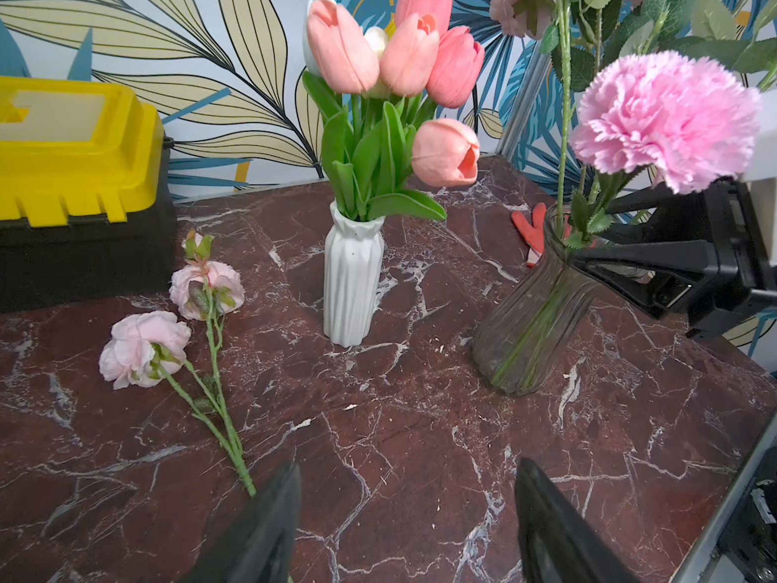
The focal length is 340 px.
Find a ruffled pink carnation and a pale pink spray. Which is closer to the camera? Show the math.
Ruffled pink carnation: at (663, 119), depth ≈ 14.7 cm
Pale pink spray: at (144, 347), depth ≈ 32.6 cm
Comparison: 14.7 < 32.6
Closer to the camera: ruffled pink carnation
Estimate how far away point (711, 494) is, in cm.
40.2
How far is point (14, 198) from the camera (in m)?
0.282
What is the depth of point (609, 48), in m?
0.278
